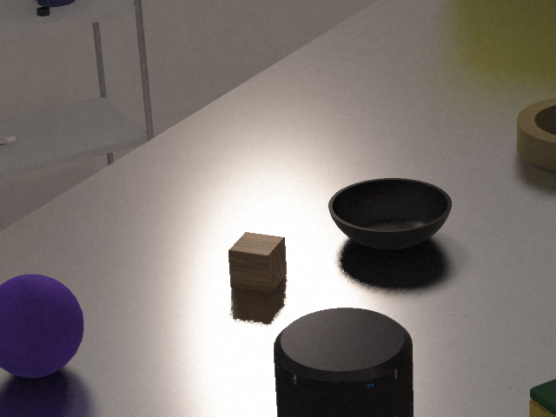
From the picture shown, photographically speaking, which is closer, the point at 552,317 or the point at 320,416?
the point at 320,416

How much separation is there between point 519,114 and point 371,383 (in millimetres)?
559

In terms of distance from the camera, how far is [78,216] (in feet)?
4.056

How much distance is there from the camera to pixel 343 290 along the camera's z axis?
3.632 feet

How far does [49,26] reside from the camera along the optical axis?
251.7 cm

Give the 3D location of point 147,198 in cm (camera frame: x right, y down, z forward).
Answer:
(-10.5, -0.8, 126.0)

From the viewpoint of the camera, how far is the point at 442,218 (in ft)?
3.744

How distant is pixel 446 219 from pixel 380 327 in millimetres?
321

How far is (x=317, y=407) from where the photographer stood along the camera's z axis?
0.812 metres

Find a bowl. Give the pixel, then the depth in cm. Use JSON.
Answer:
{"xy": [390, 212], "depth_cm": 120.1}

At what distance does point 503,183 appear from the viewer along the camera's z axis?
125.1cm

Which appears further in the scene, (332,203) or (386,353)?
(332,203)

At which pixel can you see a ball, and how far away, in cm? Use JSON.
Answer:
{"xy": [37, 326], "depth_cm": 98.5}

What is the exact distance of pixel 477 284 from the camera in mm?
1105

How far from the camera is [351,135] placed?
53.26 inches

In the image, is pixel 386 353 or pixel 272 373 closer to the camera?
pixel 386 353

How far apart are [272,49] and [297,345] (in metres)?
2.940

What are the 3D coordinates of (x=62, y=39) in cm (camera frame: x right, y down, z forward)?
(-53.3, -41.7, 387.8)

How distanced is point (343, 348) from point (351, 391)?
2.8cm
